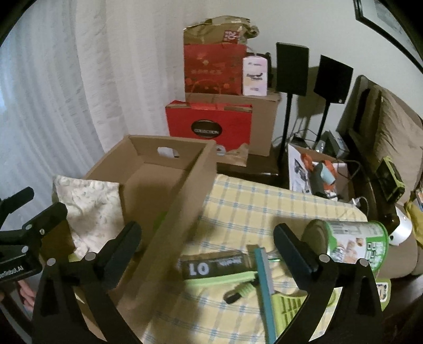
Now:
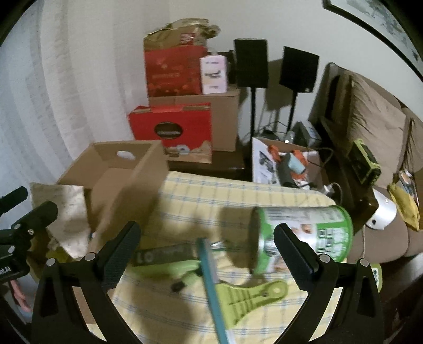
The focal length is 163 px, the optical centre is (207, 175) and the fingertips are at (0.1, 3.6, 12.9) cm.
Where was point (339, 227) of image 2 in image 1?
[380, 242]
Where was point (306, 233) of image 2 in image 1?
[359, 246]
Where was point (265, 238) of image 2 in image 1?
[331, 251]
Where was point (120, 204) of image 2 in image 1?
[172, 208]
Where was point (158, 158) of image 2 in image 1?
[211, 160]
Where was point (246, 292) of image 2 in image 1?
[296, 301]
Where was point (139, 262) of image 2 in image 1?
[192, 274]
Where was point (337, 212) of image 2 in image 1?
[378, 228]
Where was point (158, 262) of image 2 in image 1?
[214, 274]
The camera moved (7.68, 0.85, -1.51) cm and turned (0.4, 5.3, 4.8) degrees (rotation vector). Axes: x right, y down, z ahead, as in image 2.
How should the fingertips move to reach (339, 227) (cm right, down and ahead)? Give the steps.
In image 1: (380, 242)
Lens distortion: too large to triangulate
Depth ≈ 15.4 cm
Right of the camera ≈ 17.6 cm
Down from the camera ≈ 6.9 cm
Offset = (right, down, depth) − fingertips = (17.6, 6.9, 15.4) − (0.1, 3.6, 12.9) = (17.5, 3.3, 2.5) cm
Is that point where the fingertips would close? no
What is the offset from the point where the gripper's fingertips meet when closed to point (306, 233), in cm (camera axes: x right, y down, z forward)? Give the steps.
In image 1: (359, 246)
Lens distortion: too large to triangulate
Depth ≈ 15.9 cm
Right of the camera ≈ 11.9 cm
Down from the camera ≈ 6.9 cm
Offset = (right, down, depth) − fingertips = (11.9, 6.9, 15.9) − (0.1, 3.6, 12.9) = (11.8, 3.3, 3.0) cm
Is that point where the fingertips would close? no
